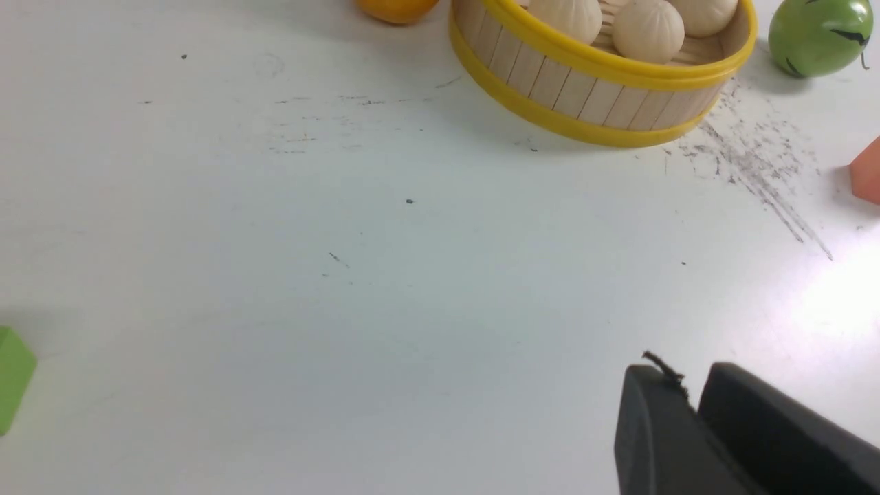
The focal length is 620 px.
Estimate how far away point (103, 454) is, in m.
0.262
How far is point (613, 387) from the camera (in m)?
0.331
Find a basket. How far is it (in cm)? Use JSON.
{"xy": [609, 100], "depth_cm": 40.6}
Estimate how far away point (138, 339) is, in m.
0.293
